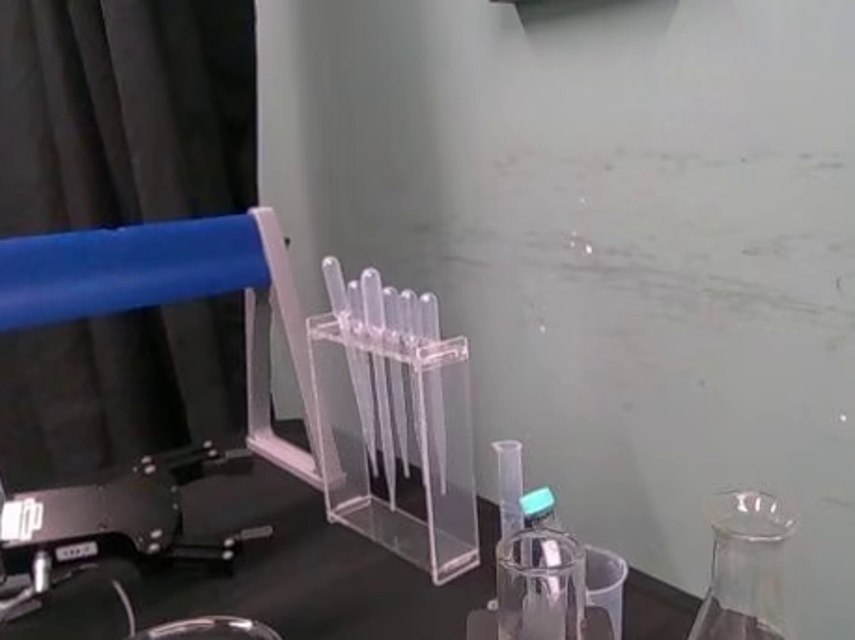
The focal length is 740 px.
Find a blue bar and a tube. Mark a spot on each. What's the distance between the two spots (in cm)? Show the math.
Blue bar: pixel (45, 278), depth ≈ 59.2 cm
Tube: pixel (544, 577), depth ≈ 14.3 cm
Difference across the image ≈ 38.8 cm
Depth difference = 59.2 - 14.3 = 44.9 cm
Distance = √(difference across the image² + depth difference²) = √(38.8² + 44.9²) = 59.3 cm
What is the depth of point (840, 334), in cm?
68.9
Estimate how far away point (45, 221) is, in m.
1.113
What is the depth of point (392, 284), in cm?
128.9
